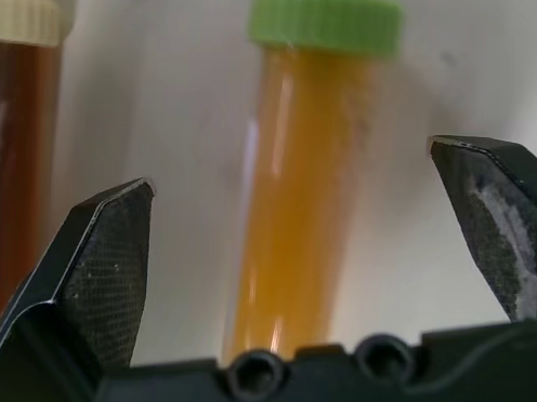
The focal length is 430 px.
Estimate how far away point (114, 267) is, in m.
0.078
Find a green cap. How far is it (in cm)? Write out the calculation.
Location: (319, 17)
Edge pixels: (252, 10), (399, 27)
Apparent span = √((399 − 252)² + (27 − 10)²) = 148 px
True span ≈ 3.2 cm
Depth = focal length × true span ÷ apparent span = 430 × 3.2 ÷ 148 = 9.3 cm
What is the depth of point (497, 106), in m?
0.106
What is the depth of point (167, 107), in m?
0.123
